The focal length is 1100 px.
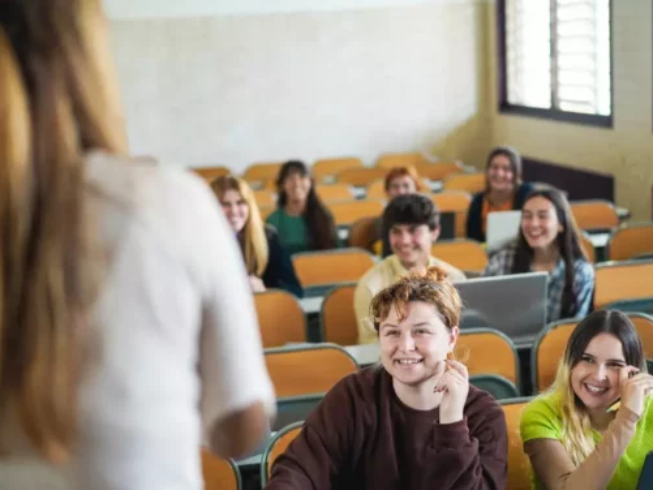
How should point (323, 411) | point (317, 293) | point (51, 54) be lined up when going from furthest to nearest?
point (317, 293) > point (323, 411) > point (51, 54)

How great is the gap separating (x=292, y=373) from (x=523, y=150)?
6.56 meters

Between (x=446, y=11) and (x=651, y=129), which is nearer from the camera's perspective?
(x=651, y=129)

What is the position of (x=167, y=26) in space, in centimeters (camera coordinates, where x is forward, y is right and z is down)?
(993, -144, -198)

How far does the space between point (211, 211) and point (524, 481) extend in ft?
6.90

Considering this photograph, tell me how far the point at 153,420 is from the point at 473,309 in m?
2.98

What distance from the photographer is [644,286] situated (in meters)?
4.79

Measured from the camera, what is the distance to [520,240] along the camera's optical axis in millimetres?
4788

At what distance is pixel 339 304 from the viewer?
4646 mm

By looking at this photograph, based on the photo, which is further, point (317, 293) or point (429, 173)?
point (429, 173)

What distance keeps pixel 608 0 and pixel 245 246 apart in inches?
160

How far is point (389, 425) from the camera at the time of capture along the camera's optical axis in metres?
2.52

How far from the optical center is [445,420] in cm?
243

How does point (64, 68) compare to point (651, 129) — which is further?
point (651, 129)

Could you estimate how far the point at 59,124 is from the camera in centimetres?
112

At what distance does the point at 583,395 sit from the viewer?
285 centimetres

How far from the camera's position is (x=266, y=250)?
5.33 m

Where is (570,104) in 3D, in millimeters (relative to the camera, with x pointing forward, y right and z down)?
(8946, 1982, -1139)

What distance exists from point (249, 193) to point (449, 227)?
4.30 ft

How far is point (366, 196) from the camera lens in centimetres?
801

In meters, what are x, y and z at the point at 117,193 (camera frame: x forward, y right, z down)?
(1.12, -0.21, -0.05)

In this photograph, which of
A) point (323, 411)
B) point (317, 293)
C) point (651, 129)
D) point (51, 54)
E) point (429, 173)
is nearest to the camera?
point (51, 54)

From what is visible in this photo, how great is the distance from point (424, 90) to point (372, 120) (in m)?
0.58
